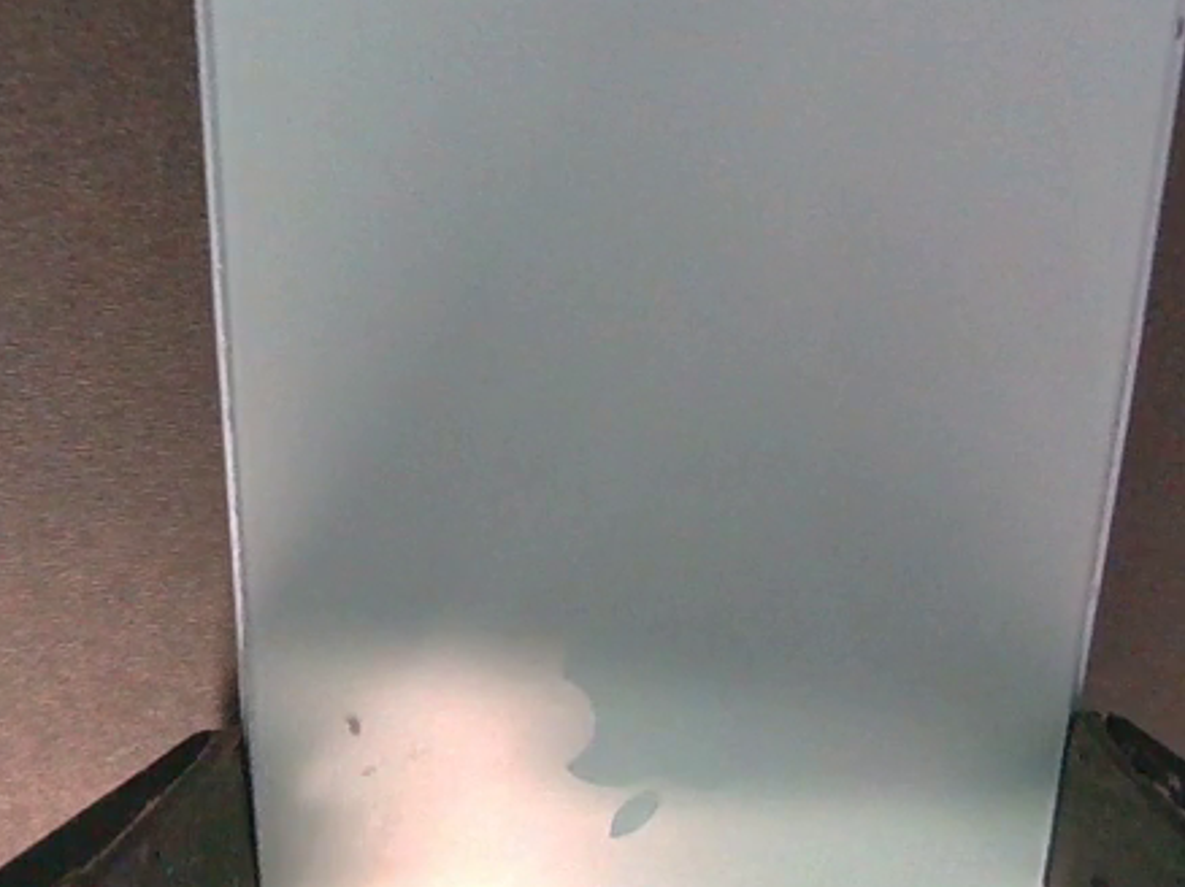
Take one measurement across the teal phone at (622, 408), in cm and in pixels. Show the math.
True size ~ 7.1 cm
Edge pixels: (223, 408), (1126, 408)
Size in the image = 1126 - 223 = 903 px
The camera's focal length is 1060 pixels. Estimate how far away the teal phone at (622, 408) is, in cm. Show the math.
Depth = focal length * true size / size in the image = 1060 * 7.1 / 903 = 8.3 cm
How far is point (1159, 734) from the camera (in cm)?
10.2
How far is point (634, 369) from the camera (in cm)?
8.0
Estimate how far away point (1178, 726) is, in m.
0.102
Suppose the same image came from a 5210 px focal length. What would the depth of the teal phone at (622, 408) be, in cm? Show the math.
Depth = focal length * true size / size in the image = 5210 * 7.1 / 903 = 41.0 cm
